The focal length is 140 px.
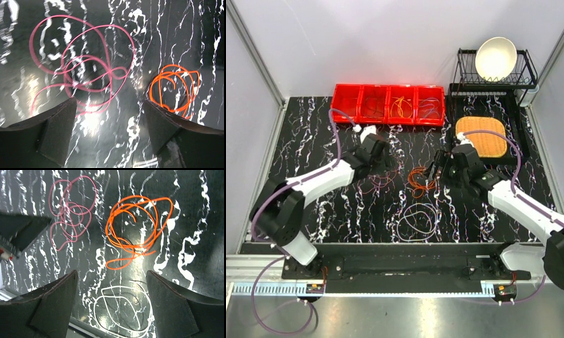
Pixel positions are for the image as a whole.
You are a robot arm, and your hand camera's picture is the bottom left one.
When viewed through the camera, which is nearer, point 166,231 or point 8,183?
point 166,231

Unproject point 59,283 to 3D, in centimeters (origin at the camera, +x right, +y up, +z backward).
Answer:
(-4.1, -2.1, -10.4)

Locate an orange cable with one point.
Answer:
(136, 226)

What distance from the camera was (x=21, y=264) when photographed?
1.625 ft

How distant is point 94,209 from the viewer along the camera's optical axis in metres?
0.297

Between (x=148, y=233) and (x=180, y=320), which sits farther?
(x=148, y=233)

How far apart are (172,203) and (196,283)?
133 mm

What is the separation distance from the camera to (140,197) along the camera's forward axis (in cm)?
24.2

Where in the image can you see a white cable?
(122, 310)

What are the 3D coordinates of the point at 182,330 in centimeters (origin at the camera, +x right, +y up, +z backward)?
(3.7, -4.0, -7.3)

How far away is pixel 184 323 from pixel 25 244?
0.708 feet

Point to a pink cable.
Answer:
[70, 215]

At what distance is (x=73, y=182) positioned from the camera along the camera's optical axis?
1.038 feet

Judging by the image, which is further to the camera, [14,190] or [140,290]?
[14,190]

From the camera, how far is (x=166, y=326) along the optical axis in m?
0.095

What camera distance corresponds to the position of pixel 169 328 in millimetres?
89

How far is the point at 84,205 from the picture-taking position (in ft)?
1.012

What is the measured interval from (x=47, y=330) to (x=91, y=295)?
0.862 ft

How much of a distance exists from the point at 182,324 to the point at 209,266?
0.170 metres

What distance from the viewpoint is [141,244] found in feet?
0.826
